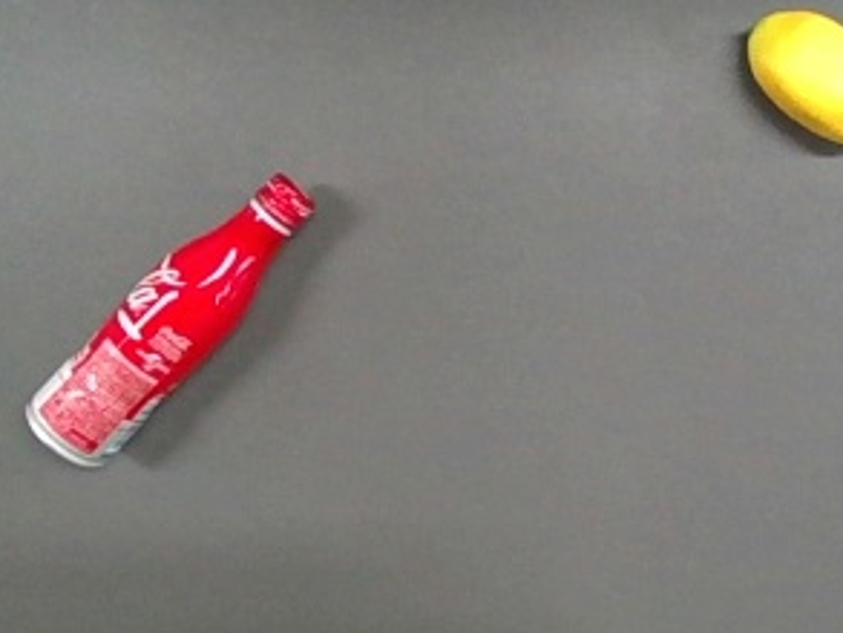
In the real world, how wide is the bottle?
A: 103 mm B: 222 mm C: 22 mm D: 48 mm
D
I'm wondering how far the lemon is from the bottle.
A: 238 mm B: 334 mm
B
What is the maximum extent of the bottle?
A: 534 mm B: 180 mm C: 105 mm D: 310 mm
B
